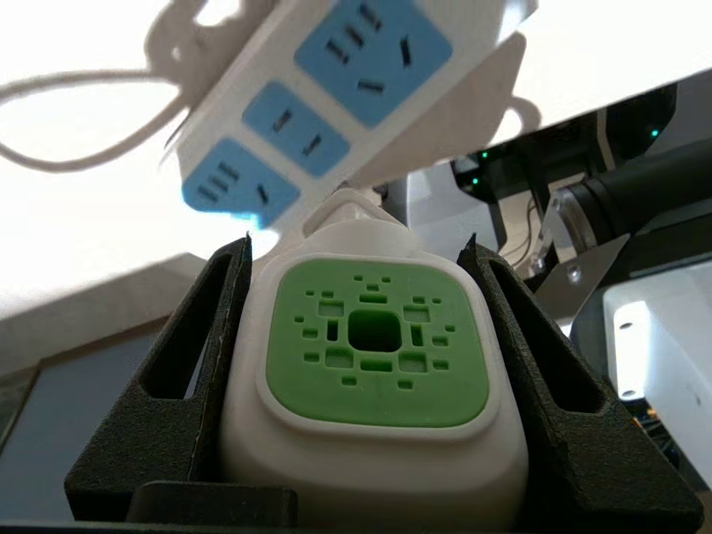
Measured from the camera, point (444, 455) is 2.7 inches away.
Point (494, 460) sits 2.7 inches from the camera.
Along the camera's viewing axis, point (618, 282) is 13.9 inches out.
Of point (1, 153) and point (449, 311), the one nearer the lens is point (449, 311).
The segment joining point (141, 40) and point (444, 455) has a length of 6.6 inches.
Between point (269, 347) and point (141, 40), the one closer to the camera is point (269, 347).
